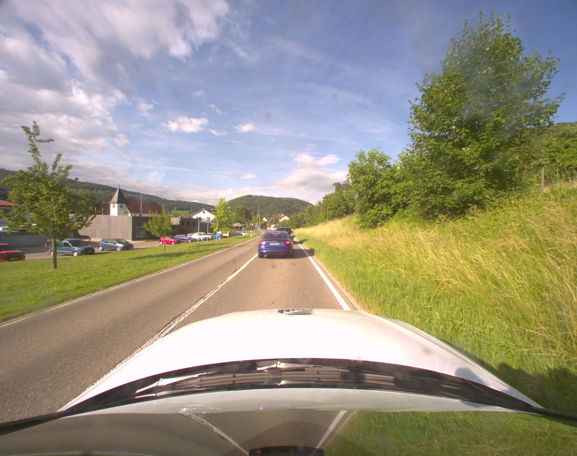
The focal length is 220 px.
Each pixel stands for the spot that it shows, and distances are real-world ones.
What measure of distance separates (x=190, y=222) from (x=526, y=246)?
221 ft

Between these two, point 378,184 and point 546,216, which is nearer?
point 546,216

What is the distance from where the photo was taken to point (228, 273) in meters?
7.39

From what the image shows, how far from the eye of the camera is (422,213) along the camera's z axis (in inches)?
477

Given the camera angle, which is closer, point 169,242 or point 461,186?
point 461,186

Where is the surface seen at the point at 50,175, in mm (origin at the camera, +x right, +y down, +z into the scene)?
(-12599, -2630, 11256)

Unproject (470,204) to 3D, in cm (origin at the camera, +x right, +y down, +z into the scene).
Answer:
(699, -86, 846)

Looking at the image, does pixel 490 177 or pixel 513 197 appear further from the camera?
pixel 490 177

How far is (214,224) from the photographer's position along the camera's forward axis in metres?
38.8

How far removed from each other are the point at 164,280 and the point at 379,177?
1404 cm

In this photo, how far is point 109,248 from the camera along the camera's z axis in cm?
2725

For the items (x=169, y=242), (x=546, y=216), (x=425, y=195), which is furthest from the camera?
(x=169, y=242)

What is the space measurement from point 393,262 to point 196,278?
6.47 metres

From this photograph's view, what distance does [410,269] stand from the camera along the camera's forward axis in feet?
20.2

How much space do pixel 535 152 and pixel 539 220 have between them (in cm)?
453

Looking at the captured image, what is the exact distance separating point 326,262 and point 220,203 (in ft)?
118

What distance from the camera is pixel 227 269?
26.2ft

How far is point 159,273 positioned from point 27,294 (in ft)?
10.3

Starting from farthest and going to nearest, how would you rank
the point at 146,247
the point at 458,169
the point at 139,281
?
1. the point at 146,247
2. the point at 458,169
3. the point at 139,281

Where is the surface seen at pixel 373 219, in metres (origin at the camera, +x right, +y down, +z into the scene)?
(5.97, -0.55, 15.89)

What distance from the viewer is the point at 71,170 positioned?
464 inches

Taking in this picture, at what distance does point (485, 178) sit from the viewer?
846 centimetres

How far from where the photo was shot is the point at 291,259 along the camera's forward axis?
10.4 metres
